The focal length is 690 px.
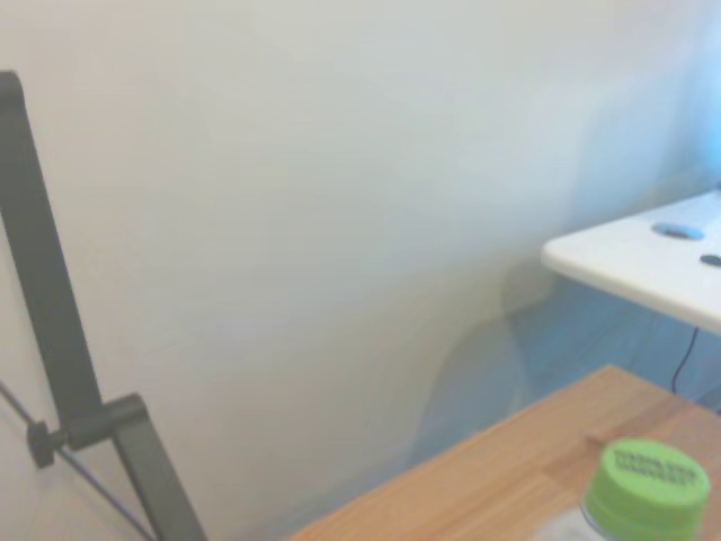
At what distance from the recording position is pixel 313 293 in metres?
0.699

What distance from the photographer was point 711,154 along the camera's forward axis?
3.702 ft

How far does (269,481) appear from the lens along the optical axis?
0.759 metres

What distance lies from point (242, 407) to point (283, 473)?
118 millimetres

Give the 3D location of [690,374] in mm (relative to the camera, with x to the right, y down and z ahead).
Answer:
(602, 183, 1272)

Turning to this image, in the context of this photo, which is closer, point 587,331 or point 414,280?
point 414,280

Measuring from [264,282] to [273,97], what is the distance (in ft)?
0.563

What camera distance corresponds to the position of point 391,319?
0.787 meters

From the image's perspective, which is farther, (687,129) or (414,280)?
(687,129)

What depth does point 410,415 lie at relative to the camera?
0.876 m

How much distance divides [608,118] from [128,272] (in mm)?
655

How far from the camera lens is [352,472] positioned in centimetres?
84.2

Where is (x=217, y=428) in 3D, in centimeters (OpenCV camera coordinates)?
(-13.8, 15.3, 68.4)

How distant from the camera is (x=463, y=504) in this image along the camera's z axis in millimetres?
485

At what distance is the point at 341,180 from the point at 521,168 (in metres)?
0.271

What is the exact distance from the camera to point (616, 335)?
115.1cm

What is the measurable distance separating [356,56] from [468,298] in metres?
0.354

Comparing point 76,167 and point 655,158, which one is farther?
point 655,158

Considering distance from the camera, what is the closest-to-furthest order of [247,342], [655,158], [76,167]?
[76,167] → [247,342] → [655,158]

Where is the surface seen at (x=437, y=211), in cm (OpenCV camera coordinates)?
(8.8, -7.0, 77.2)

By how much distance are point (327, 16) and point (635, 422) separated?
43.3 centimetres

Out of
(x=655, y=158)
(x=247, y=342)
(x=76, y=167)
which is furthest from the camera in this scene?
(x=655, y=158)

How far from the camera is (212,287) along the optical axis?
618 mm
